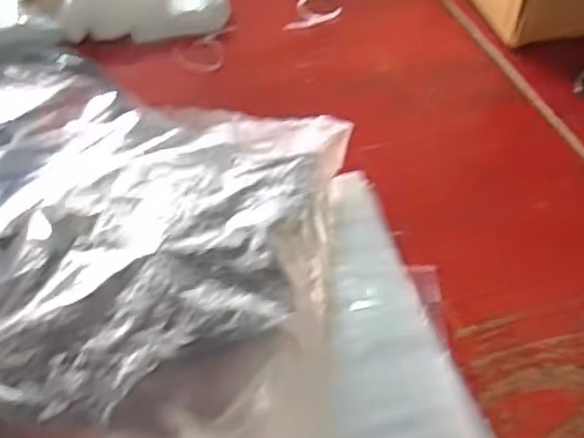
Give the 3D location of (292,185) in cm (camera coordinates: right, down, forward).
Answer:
(0.0, -2.9, 61.7)

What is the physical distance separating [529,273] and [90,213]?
1.265 ft

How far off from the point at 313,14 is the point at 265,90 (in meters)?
0.164

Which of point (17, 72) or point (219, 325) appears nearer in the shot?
point (219, 325)

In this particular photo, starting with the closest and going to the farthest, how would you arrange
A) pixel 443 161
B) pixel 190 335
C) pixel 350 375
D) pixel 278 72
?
pixel 190 335 < pixel 350 375 < pixel 443 161 < pixel 278 72

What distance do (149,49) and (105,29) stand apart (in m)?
0.054

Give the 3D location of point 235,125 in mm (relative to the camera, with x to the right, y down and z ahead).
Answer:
(-56, -93, 705)

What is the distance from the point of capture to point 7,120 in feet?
2.252

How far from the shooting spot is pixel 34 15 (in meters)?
0.807

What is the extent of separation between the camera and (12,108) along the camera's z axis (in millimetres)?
713

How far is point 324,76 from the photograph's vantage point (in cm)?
80.1

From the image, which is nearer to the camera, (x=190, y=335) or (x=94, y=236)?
(x=190, y=335)

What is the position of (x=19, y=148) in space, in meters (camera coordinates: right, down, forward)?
(-0.255, -0.066, 0.657)

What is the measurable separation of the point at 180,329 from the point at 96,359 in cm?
6.2

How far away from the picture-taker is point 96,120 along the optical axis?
703 millimetres

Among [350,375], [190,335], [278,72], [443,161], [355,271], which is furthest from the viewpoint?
[278,72]

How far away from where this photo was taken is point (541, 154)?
71.9 centimetres

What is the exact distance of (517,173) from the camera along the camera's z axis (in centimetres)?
70.2

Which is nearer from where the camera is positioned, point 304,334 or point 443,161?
point 304,334

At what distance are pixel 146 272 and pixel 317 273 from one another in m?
0.136

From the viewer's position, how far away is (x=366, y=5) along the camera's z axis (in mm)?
893

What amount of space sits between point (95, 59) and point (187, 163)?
0.256m

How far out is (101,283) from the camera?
534 millimetres
